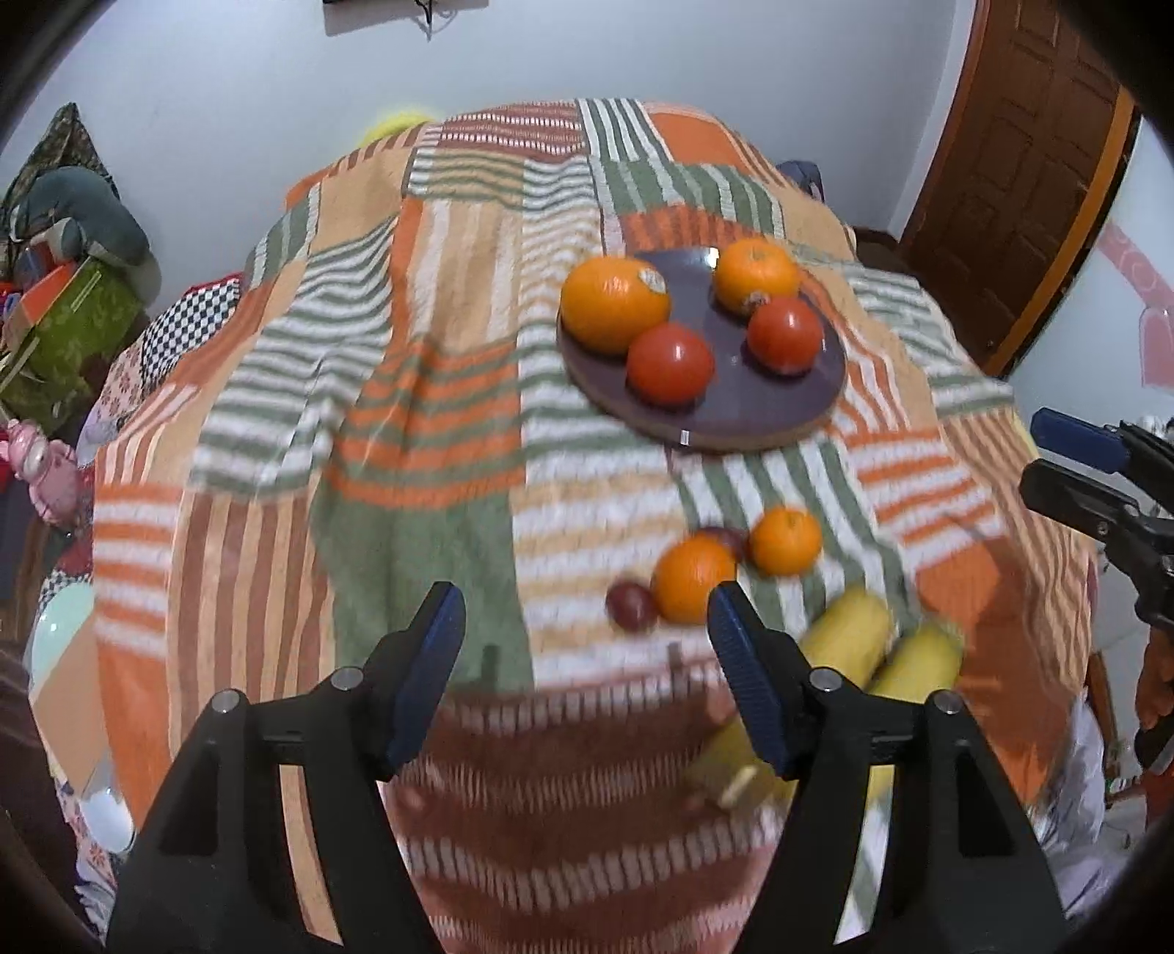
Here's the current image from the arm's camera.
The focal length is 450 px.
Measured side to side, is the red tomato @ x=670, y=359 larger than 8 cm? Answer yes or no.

no

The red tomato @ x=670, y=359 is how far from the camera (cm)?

22.7 cm

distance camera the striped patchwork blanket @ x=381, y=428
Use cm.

23.4 cm

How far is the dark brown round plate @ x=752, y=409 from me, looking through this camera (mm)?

254 mm

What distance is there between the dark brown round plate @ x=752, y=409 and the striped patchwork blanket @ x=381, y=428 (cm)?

21.5 cm

